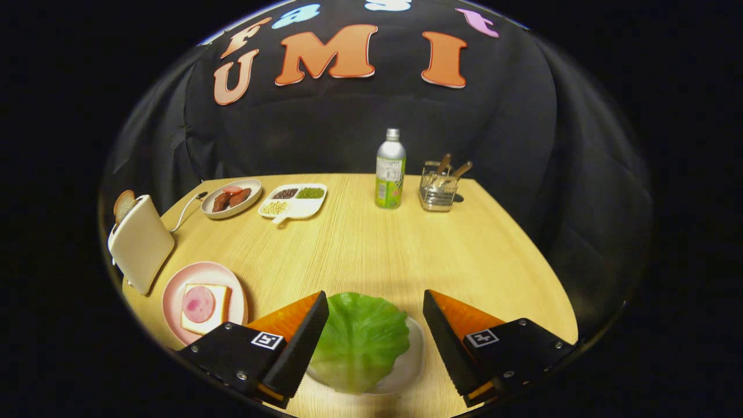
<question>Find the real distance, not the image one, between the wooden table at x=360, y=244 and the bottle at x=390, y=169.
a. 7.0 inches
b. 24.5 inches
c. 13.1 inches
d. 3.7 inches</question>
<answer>a. 7.0 inches</answer>
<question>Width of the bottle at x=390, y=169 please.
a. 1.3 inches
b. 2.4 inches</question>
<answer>b. 2.4 inches</answer>
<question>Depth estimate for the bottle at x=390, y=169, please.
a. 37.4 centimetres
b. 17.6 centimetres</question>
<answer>a. 37.4 centimetres</answer>
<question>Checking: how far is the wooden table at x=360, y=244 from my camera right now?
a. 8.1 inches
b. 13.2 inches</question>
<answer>b. 13.2 inches</answer>
